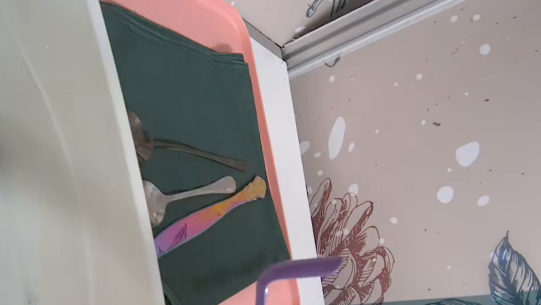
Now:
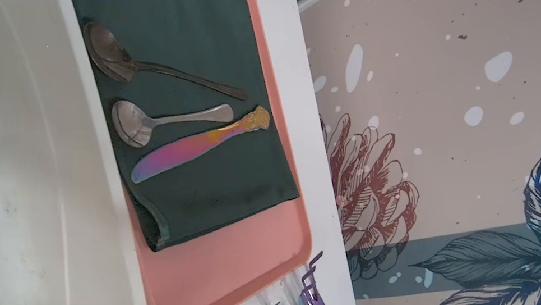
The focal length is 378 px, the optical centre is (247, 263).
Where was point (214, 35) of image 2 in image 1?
[222, 111]
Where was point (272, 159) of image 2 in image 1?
[267, 227]
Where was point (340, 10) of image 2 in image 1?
[325, 85]
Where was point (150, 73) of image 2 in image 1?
[166, 150]
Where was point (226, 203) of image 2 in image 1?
[229, 275]
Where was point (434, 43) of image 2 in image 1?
[411, 126]
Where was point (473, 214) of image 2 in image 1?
[443, 283]
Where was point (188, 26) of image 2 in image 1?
[199, 103]
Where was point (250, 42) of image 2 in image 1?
[252, 116]
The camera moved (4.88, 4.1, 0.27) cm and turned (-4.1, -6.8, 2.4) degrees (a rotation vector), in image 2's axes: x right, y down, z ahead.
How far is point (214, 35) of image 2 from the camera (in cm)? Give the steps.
Same point in image 1: (222, 111)
Lens distortion: small, but non-square pixels can throw off triangulation
Depth by eye ≈ 40.0 cm
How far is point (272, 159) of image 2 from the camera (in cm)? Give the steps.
Same point in image 1: (267, 227)
Lens distortion: small, but non-square pixels can throw off triangulation
Depth by eye ≈ 45.4 cm
